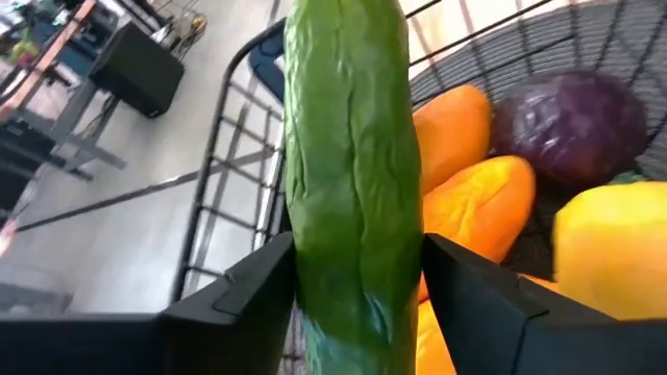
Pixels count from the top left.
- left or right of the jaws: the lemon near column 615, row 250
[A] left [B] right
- B
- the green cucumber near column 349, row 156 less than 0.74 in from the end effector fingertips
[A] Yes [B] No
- B
